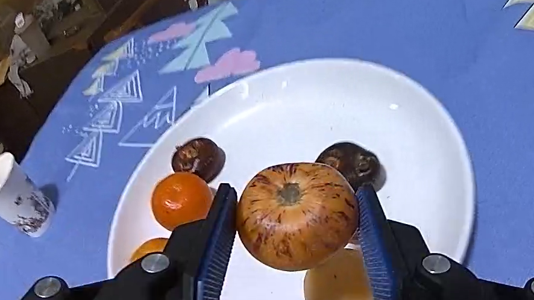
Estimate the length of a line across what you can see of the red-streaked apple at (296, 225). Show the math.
Real size ≈ 3.6 cm
Edges: (296, 162), (296, 271)
Apparent size = 271 − 162 = 109 px
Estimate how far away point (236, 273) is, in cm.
22.5
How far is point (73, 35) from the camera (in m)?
1.096
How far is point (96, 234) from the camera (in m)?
0.305
